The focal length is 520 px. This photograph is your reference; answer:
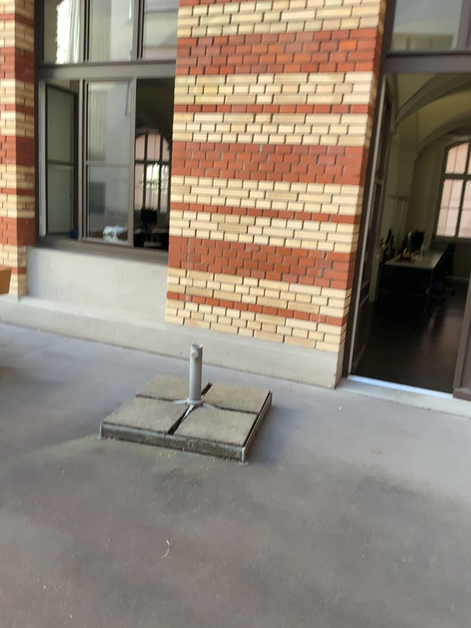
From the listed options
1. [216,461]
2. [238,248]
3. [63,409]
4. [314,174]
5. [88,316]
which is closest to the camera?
[216,461]

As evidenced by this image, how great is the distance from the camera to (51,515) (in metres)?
2.29

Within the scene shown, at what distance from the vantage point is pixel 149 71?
4602 mm

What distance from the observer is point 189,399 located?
3385 mm

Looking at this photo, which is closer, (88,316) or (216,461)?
(216,461)

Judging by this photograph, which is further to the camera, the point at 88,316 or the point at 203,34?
the point at 88,316

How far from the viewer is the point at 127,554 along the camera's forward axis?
208cm

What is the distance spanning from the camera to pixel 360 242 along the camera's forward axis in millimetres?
4121

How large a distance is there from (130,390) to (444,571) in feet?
7.83

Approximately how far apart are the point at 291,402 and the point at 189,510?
1.51 metres

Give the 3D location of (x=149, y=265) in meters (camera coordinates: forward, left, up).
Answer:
(4.81, 0.80, 0.43)

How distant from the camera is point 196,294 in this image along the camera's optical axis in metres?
4.47

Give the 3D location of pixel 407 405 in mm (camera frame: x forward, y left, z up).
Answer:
(3852, -1257, -682)

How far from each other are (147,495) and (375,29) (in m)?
3.37

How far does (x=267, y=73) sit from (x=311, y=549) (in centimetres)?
328

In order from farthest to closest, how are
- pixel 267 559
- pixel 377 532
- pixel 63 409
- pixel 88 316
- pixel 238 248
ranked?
pixel 88 316, pixel 238 248, pixel 63 409, pixel 377 532, pixel 267 559

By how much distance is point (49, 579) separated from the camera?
6.33ft

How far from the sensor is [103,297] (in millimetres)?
4984

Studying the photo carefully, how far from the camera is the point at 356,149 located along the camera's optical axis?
3.85 m

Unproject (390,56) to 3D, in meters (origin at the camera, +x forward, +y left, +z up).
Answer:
(3.75, -1.10, 1.83)

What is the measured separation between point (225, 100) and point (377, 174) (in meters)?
1.32

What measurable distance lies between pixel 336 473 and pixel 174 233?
2.49 metres

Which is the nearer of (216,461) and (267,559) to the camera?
(267,559)
